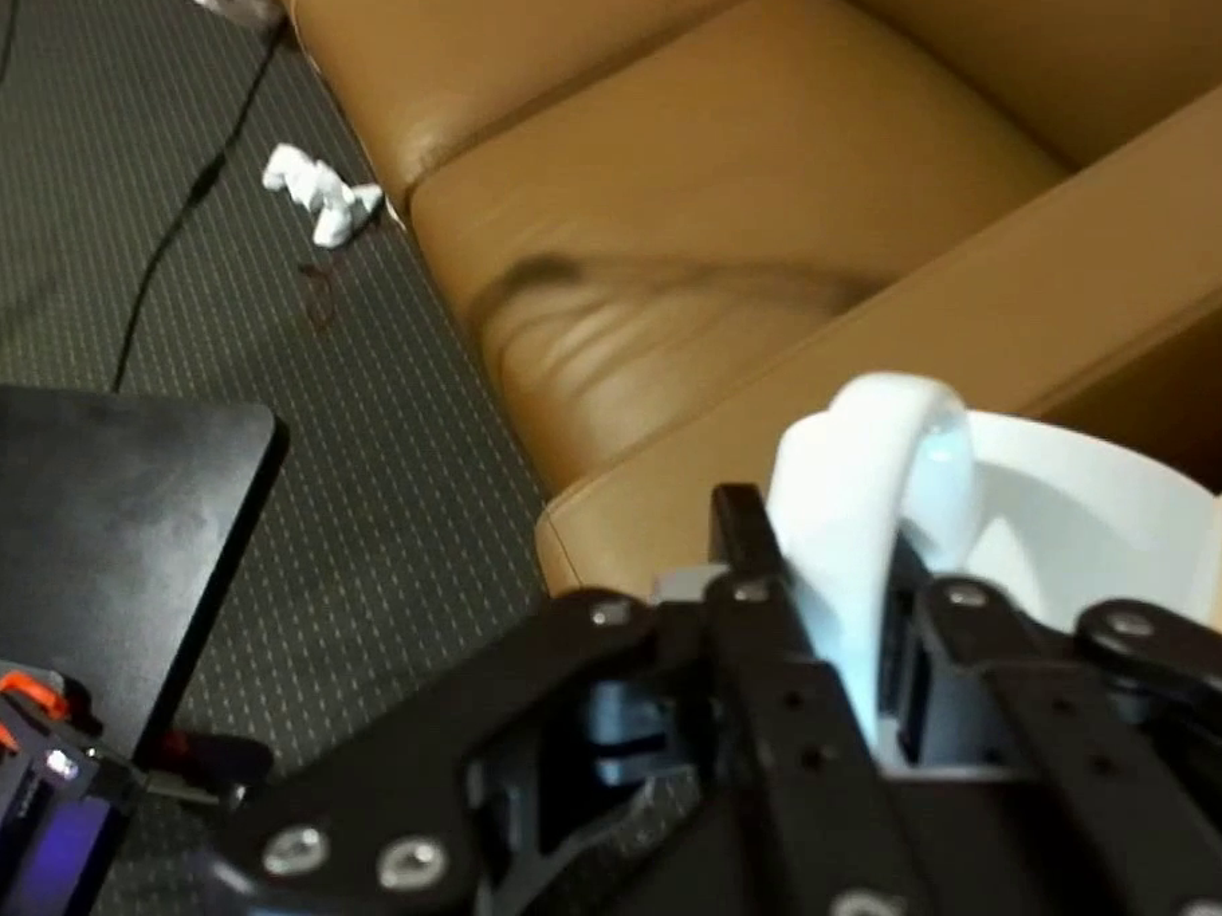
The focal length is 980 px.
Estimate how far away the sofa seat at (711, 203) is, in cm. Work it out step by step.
True size ≈ 51.0 cm
Opposite edges: (477, 342), (942, 67)
Size in pixels = √((942 - 477)² + (342 - 67)²) = 540 px
Distance = focal length · true size / size in pixels = 980 · 51.0 / 540 = 92.6 cm
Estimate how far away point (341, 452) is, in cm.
152.8
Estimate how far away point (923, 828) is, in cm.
8.8
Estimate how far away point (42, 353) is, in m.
1.872
